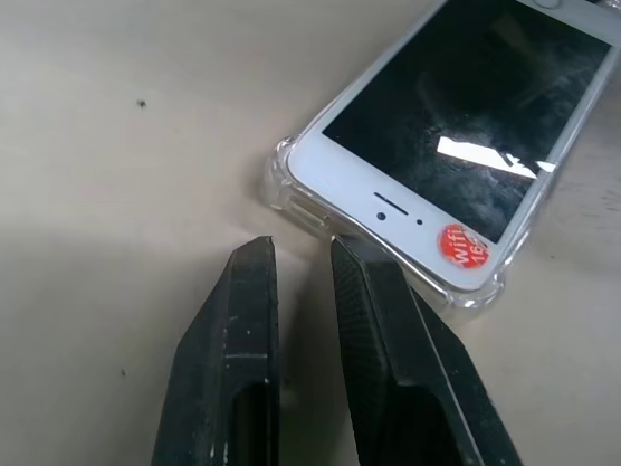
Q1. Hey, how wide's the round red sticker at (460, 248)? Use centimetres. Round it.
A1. 1 centimetre or so.

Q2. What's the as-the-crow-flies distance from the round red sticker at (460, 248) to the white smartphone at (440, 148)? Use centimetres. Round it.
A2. It's about 3 centimetres.

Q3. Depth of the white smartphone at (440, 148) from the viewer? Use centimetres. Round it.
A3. Depth: 11 centimetres.

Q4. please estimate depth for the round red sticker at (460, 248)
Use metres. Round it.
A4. Roughly 0.10 metres.

